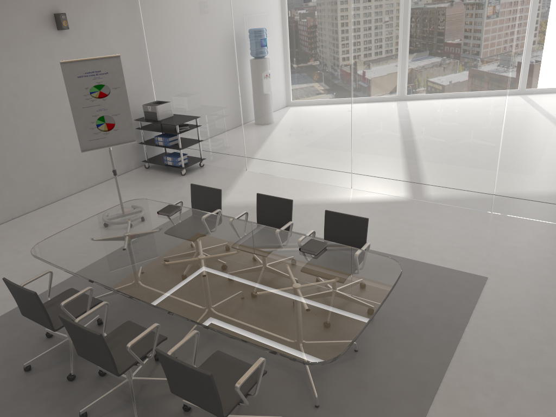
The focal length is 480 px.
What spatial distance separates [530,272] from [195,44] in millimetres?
5617

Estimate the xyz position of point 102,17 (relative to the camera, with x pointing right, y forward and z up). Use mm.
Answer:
(-2652, 7270, 2882)

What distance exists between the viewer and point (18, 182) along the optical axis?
664 centimetres

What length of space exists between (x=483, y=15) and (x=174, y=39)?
4.62 metres

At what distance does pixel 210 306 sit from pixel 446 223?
353 centimetres

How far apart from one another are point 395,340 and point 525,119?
3.07 m

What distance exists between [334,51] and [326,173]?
1713 millimetres

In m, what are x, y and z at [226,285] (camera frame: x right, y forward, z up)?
(-0.38, 3.50, -0.56)

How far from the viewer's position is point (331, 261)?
3.71 m

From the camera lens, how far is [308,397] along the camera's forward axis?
343cm

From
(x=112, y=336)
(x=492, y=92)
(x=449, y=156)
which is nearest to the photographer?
(x=112, y=336)

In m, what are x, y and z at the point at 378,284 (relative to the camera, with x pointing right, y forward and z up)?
(0.71, 3.39, -0.54)

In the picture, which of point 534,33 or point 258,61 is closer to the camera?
point 534,33

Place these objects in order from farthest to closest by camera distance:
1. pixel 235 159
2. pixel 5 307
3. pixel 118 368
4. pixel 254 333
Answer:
pixel 235 159
pixel 5 307
pixel 118 368
pixel 254 333

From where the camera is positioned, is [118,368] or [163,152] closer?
[118,368]

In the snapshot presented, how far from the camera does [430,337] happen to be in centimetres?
392

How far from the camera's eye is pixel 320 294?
333cm

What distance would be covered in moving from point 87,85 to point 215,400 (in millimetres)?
4212

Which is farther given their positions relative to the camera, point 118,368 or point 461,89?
point 461,89

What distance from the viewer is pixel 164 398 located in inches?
138

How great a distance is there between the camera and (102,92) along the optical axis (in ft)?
18.6

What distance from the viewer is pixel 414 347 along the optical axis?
3823 mm

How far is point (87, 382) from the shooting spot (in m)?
3.70
